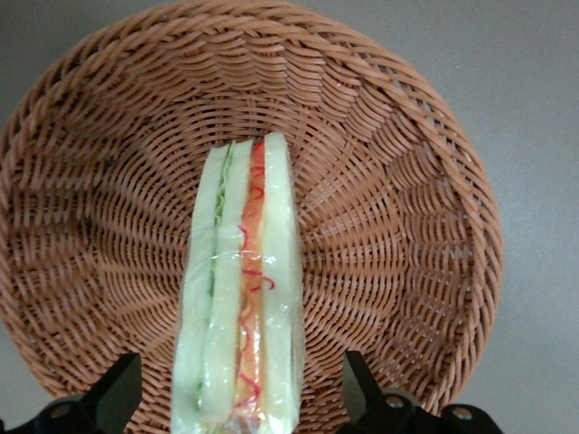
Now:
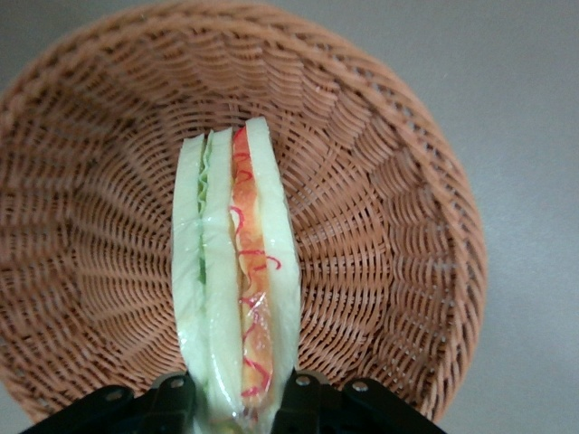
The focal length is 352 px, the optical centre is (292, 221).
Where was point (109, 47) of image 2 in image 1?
[132, 48]
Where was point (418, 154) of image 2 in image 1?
[438, 148]
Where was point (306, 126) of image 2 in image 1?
[323, 120]
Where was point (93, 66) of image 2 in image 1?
[115, 67]
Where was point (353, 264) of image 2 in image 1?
[370, 253]
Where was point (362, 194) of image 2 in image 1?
[378, 185]
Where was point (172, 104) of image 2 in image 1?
[189, 101]
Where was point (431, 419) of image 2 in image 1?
[449, 397]
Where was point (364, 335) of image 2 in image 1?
[380, 320]
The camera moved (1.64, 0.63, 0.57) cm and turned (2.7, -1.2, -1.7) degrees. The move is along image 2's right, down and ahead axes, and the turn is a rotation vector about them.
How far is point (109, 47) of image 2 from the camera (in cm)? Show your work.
In image 1: (132, 48)
Lens distortion: small
Without the rotation = (132, 48) rotated by (-2.7, 1.2, 1.7) degrees = (149, 65)
Shift in x = 149 - 109 = 40 px
Pixels from centre = 149 - 292 = -143 px
Depth = (focal length * move right - pixels from centre * move ahead) / shift = (352 * 1.64 - (-143) * 0.57) / 40 = (577.28 - (-81.51)) / 40 = 658.79 / 40 = 16.5 cm
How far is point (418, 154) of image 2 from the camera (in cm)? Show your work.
In image 1: (438, 148)
Lens distortion: small
Without the rotation = (438, 148) rotated by (-2.7, 1.2, 1.7) degrees = (447, 169)
Shift in x = 447 - 418 = 29 px
Pixels from centre = 447 - 292 = 155 px
Depth = (focal length * move right - pixels from centre * move ahead) / shift = (352 * 1.64 - 155 * 0.57) / 29 = (577.28 - 88.35) / 29 = 488.93 / 29 = 16.9 cm
